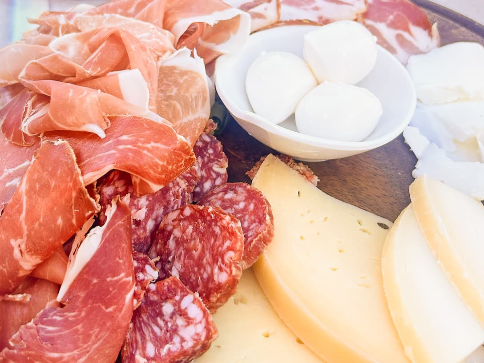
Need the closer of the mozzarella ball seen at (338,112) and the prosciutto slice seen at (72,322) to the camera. prosciutto slice
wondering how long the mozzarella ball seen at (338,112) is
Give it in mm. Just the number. 49
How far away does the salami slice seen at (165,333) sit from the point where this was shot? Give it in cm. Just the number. 31.2
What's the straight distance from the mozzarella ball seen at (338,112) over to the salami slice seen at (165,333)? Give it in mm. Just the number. 153
